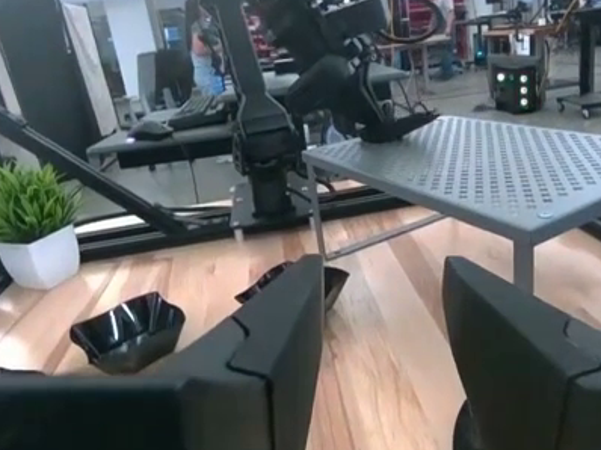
**Question:** Find the depth of the black plate at (127, 337). Roughly is fine.
**Answer:** 466 millimetres

**Question:** Relative to my gripper, is the black plate at (127, 337) on the left or the right?
**Answer:** left

**Question:** Before grasping, in my camera's picture, do I need to go up or down to point straight at the black plate at (127, 337)?
**Answer:** down

